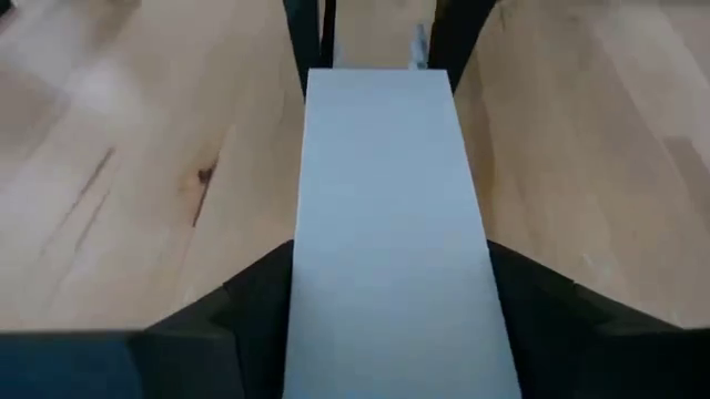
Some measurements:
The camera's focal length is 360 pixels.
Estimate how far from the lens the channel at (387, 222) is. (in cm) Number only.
10.1
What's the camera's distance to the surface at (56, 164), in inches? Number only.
7.1
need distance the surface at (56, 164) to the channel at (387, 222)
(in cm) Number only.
18.0
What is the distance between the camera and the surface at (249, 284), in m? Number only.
0.077
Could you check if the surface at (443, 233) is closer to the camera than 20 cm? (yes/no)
Yes.
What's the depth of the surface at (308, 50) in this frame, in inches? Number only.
5.6
